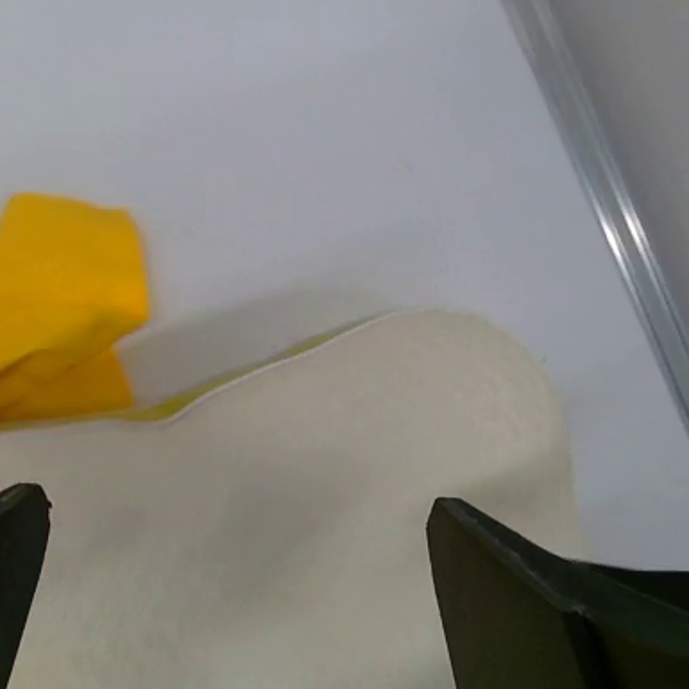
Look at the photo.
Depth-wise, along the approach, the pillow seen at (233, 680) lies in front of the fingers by 0.026 m.
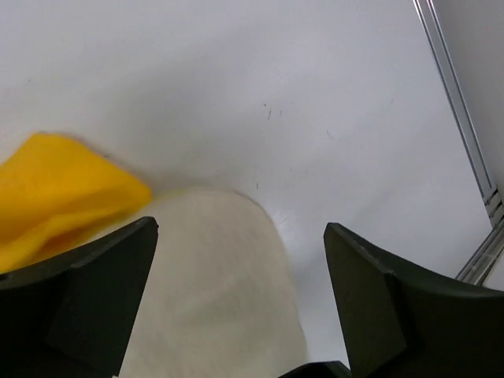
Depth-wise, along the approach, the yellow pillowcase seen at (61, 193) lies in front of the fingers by 0.075 m.
